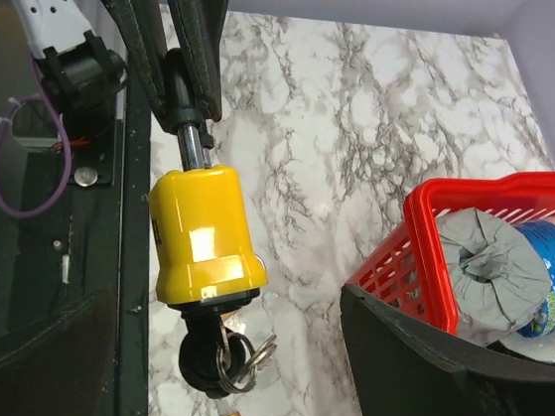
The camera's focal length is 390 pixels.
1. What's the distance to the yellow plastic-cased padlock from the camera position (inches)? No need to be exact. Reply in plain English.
The camera is separated from the yellow plastic-cased padlock by 4 inches.
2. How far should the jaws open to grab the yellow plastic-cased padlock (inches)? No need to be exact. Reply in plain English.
To grasp the yellow plastic-cased padlock, the gripper must open about 1 inch.
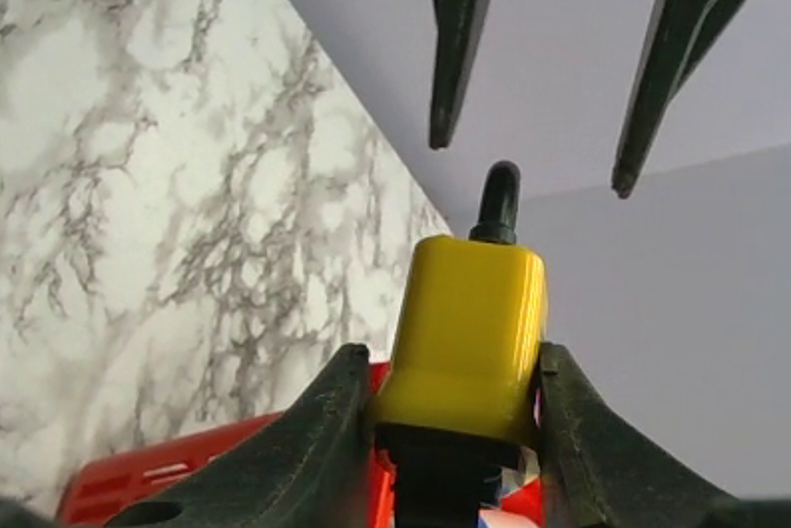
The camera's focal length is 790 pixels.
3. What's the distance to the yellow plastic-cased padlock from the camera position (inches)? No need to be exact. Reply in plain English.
The camera is separated from the yellow plastic-cased padlock by 5 inches.
